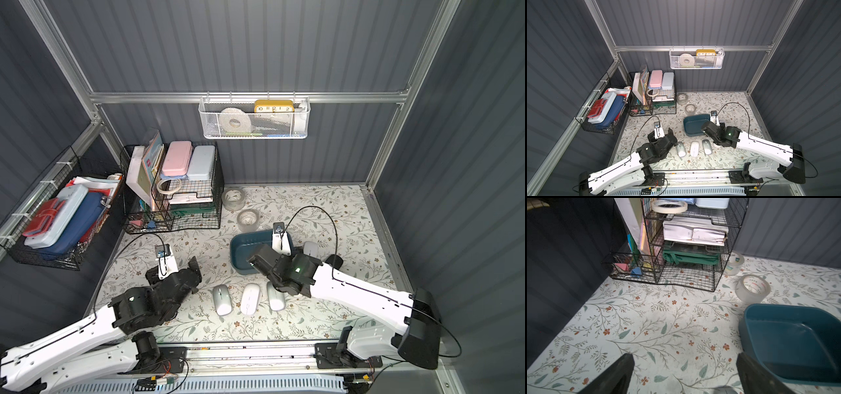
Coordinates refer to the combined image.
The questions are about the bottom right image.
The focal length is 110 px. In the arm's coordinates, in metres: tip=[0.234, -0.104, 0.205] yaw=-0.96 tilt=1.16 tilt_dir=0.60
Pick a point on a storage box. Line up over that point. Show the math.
Storage box: pixel (792, 339)
Spot straight below the gripper: (682, 379)
Gap right in the picture ≈ 0.305 m
Gap up in the picture ≈ 0.085 m
Picture right, in the arm's axes = (cos(yaw), sin(yaw)) = (cos(-0.96), sin(-0.96)) = (0.574, -0.819)
Picture up, in the arm's axes = (-sin(yaw), cos(yaw)) = (0.819, 0.574)
Move = gap right * picture right + gap up * picture up = 0.305 * (0.574, -0.819) + 0.085 * (0.819, 0.574) = (0.245, -0.201) m
Goal = tip + move = (0.234, -0.104) + (0.245, -0.201) = (0.479, -0.305) m
Length of the move = sqrt(0.245^2 + (-0.201)^2) = 0.317 m
Already lined up (within 0.02 m)? 0.317 >= 0.02, so no
